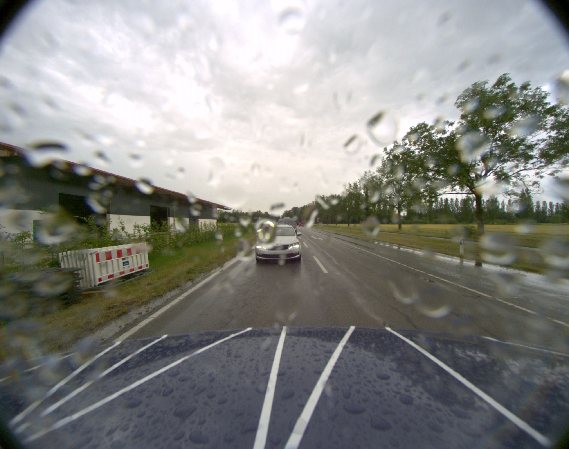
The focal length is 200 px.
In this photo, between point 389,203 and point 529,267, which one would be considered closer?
point 529,267

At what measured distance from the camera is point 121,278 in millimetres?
6385

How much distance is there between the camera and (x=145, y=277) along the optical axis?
6.99 m

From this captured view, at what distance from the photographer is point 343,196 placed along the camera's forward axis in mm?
57073

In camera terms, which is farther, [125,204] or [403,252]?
[125,204]

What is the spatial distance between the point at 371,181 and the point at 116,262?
115 ft

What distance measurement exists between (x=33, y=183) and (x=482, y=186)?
1615 inches

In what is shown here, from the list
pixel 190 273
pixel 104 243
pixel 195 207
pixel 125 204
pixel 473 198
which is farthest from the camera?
pixel 195 207

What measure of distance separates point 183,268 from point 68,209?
53.0m

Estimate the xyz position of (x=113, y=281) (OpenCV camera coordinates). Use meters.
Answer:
(-5.25, 1.66, 6.10)

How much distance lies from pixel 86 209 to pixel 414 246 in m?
63.1

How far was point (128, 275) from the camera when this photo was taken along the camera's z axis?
21.9 feet

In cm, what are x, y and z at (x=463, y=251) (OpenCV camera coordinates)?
(883, 123, 991)

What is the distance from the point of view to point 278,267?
23.8 feet

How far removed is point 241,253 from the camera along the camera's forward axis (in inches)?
419

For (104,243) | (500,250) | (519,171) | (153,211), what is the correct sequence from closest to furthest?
(104,243) → (500,250) → (519,171) → (153,211)

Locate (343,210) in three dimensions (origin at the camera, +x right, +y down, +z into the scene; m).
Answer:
(20.79, -5.76, 71.35)

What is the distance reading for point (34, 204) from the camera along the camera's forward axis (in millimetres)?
18714

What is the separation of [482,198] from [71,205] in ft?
222

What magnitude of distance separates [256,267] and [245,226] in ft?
94.9

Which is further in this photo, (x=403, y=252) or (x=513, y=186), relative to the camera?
(x=513, y=186)

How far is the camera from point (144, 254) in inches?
297

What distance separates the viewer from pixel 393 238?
1589 centimetres
